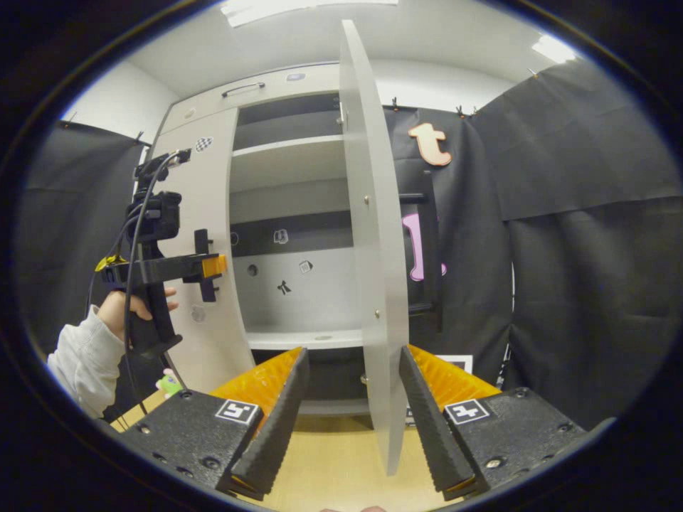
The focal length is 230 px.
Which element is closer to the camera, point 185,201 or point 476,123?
point 185,201

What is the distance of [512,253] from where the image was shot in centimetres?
76.8

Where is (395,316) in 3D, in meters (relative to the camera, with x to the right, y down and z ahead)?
(0.030, 0.039, 0.123)

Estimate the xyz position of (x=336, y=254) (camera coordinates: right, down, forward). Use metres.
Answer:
(-0.013, -0.006, 0.638)

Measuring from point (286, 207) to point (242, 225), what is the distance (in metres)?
0.15

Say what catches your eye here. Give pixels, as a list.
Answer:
- floor (336, 463)
- sleeve (82, 352)

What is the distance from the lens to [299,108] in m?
0.41

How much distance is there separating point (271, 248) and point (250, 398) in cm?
59.6

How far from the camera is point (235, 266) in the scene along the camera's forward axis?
0.65 m

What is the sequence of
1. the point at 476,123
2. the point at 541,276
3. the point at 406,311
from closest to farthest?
the point at 406,311
the point at 541,276
the point at 476,123

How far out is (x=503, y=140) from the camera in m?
0.67

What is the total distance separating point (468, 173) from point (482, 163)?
10.6cm

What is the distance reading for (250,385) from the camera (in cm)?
9.1

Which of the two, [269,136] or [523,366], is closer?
[269,136]

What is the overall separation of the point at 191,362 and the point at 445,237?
926 mm

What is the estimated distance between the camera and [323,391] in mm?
459

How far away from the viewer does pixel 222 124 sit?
1.129 ft

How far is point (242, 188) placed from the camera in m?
0.58
